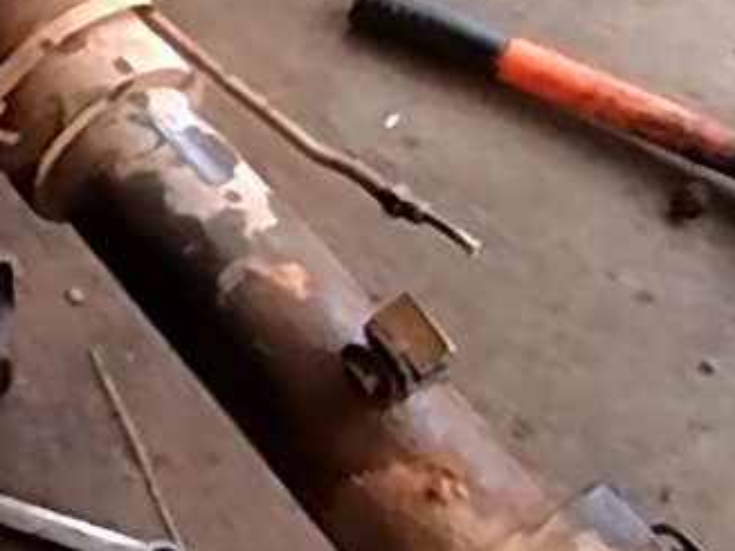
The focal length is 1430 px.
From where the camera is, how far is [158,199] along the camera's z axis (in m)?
0.585

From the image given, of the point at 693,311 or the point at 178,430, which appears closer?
the point at 178,430

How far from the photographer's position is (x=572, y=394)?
78.7 cm

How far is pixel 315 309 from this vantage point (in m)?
0.572

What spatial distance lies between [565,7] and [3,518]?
468 millimetres

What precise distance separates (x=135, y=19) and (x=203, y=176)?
0.087m

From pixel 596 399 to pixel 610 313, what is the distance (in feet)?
0.190

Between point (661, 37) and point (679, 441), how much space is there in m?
0.272

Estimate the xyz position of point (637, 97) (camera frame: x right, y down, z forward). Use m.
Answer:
(0.148, -0.101, 0.853)

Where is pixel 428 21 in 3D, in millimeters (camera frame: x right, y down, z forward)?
(33, -149, 856)

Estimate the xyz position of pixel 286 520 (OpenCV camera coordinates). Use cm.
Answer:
(-4.2, 12.3, 72.5)

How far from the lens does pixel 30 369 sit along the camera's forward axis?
0.741 metres

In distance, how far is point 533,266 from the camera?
0.828 meters

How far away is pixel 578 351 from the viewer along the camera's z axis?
0.804 m

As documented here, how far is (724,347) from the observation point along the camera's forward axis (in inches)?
32.14

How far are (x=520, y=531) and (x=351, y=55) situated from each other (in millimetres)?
402

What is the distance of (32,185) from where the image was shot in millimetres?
611

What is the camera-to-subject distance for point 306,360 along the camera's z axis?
0.560m

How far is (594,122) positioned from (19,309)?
1.151ft
